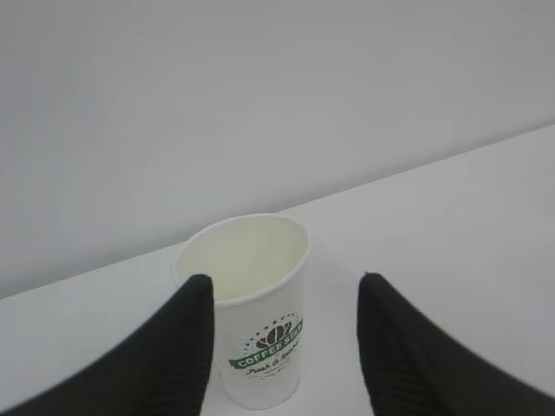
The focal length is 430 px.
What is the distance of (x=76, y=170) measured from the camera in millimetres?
430

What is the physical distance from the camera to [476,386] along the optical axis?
6.8 centimetres

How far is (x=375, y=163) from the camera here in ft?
1.957

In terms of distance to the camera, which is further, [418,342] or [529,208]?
[529,208]

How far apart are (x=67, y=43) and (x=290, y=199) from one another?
12.10 inches

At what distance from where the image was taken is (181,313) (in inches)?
3.69

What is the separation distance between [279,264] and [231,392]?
0.305 feet

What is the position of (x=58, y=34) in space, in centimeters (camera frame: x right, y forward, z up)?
(-18.8, 37.1, 13.8)

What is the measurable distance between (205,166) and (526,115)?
525 millimetres

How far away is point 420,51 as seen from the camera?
53.9cm

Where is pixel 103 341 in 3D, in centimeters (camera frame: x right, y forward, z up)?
(-15.0, 37.1, -12.8)

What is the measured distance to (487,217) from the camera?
1.588ft

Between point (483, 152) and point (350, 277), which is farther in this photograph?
point (483, 152)

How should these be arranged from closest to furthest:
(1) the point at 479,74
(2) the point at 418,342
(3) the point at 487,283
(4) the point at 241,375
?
(2) the point at 418,342, (4) the point at 241,375, (3) the point at 487,283, (1) the point at 479,74

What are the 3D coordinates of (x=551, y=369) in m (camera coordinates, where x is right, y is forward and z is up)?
(0.196, 0.307, -0.126)

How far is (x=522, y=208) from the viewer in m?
0.496

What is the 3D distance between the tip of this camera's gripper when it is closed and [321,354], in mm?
239

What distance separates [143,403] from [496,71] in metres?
0.673

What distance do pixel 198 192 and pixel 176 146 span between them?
6.5 cm

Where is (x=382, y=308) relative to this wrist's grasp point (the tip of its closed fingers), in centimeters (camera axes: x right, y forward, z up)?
(2.1, -2.3, 0.9)

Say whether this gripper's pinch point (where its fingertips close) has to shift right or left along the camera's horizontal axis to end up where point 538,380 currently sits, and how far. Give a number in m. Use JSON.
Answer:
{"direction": "right", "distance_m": 0.180}

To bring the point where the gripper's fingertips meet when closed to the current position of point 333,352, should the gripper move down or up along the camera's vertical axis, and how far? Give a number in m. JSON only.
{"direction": "down", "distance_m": 0.090}

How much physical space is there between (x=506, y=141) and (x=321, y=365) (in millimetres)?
505

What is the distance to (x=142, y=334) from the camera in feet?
0.282

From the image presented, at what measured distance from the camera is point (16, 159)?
402 millimetres

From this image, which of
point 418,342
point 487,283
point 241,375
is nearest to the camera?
point 418,342

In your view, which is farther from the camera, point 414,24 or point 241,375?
point 414,24
